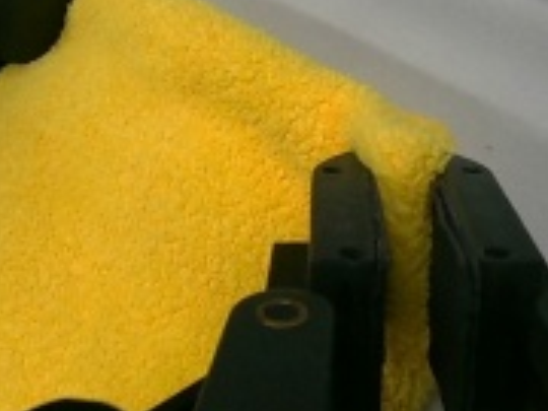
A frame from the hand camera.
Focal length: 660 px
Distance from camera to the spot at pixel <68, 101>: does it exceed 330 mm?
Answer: No.
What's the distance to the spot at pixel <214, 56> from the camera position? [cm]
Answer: 12.7
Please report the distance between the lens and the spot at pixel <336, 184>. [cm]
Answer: 9.0
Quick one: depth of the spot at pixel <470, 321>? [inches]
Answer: 2.8
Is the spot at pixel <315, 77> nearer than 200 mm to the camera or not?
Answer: Yes.
